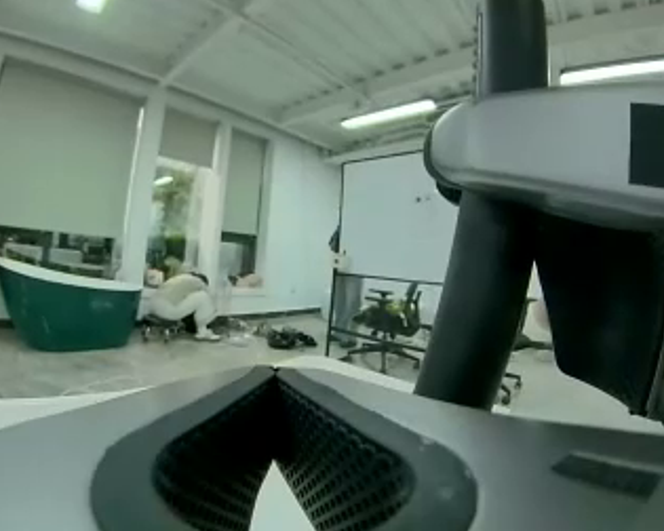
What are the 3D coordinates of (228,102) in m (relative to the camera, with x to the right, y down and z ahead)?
(-1.181, -1.921, 3.284)

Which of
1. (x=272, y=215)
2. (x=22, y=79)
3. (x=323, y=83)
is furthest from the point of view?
(x=272, y=215)

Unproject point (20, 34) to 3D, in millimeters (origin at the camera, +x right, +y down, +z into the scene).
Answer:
(-2630, -1926, 1470)

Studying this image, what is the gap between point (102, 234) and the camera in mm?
2716

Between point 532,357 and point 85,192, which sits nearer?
point 85,192

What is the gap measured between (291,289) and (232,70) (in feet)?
10.02

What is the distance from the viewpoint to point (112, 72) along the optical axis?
2.37 metres

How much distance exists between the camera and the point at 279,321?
425.5 centimetres

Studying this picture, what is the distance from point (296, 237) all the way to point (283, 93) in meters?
2.03

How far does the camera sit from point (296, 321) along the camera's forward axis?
4352mm

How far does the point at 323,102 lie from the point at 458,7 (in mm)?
1875

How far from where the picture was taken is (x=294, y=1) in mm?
1897

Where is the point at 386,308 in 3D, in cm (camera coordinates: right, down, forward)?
(46.1, 36.5, 272.7)

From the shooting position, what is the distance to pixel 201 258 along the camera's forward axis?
3636 mm

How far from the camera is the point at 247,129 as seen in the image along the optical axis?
380.4 centimetres

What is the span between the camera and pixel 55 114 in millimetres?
2097

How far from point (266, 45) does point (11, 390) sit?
10.869 feet

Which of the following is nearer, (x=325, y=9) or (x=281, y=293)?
(x=325, y=9)

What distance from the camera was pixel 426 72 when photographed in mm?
2667

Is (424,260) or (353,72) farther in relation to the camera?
(353,72)

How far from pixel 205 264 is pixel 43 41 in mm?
2936

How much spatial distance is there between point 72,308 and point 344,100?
10.866ft

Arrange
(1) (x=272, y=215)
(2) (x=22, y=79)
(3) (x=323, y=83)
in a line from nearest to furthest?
1. (2) (x=22, y=79)
2. (3) (x=323, y=83)
3. (1) (x=272, y=215)
